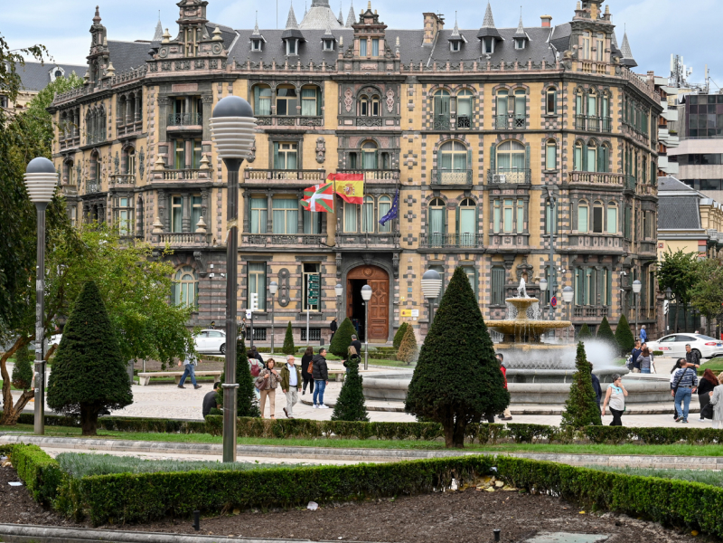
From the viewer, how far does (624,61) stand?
75553mm

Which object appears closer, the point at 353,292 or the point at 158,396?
the point at 158,396

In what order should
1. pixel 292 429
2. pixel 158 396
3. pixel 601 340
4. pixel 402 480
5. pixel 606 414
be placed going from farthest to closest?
pixel 601 340 > pixel 158 396 > pixel 606 414 > pixel 292 429 > pixel 402 480

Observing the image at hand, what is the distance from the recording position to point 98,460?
15.6 metres

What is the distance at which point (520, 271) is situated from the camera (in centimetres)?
6894

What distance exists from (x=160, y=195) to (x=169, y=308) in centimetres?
3393

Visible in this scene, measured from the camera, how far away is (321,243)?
69811mm

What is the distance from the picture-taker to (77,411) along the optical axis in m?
26.3

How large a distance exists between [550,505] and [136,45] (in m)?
69.2

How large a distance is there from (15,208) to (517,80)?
147 feet

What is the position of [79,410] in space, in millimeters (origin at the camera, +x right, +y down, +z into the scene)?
(-5457, 2686, 26215)

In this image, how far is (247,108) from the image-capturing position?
50.7ft

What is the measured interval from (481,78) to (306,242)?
12.4m

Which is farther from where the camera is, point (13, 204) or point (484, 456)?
point (13, 204)

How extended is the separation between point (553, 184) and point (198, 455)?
157ft

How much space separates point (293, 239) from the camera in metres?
69.8

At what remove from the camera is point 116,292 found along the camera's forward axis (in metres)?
35.0

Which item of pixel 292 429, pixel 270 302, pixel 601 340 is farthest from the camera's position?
pixel 270 302

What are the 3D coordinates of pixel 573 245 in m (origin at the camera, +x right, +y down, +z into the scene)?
(10.95, -1.33, 68.53)

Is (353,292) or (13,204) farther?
(353,292)

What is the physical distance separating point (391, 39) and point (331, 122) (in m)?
6.24

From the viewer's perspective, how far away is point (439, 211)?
69.7m

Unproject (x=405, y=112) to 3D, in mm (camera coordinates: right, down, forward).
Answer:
(2278, -8238, 69300)
